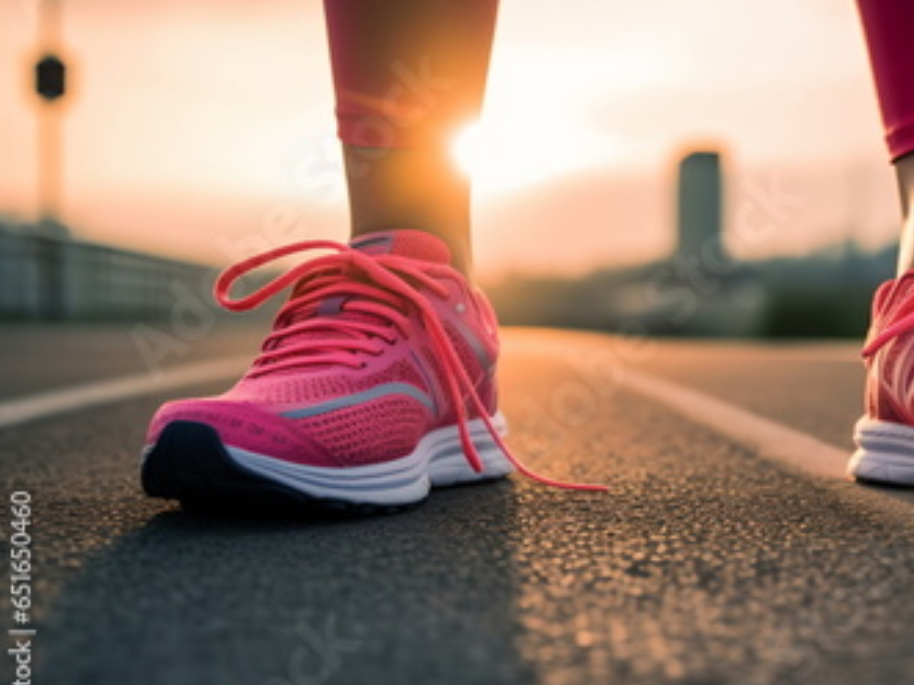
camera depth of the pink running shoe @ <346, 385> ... 923 mm
